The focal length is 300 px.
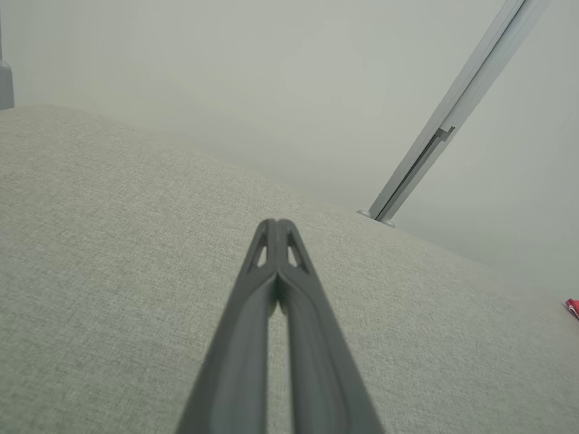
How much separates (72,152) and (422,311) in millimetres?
400

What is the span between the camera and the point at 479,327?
0.32 metres

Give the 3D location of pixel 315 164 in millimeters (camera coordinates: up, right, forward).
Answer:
(126, 65, 711)

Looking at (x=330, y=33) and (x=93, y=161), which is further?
(x=330, y=33)

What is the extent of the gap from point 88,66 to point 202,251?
0.66 metres

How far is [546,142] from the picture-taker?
0.62m

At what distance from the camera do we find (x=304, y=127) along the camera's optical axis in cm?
66.6

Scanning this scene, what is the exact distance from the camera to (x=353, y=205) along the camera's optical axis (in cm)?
75.6

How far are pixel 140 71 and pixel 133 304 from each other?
630mm

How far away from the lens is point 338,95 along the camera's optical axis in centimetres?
62.2

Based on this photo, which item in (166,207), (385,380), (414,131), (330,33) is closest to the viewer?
(385,380)

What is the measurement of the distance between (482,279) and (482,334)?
142 millimetres

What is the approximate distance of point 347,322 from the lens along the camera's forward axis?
25.1cm

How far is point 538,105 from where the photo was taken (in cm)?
58.5

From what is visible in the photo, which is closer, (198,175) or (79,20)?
(198,175)

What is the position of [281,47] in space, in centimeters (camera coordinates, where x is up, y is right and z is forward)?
(34.4, -1.5, 58.6)

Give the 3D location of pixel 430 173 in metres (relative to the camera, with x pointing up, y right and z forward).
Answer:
(0.103, 0.331, 0.690)

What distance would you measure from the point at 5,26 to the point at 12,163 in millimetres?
659

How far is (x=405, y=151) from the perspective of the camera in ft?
2.19

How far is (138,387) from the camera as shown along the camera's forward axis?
16.4cm

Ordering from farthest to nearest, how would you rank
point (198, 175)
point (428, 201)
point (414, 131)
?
point (428, 201)
point (414, 131)
point (198, 175)

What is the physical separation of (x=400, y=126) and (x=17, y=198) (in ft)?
2.12
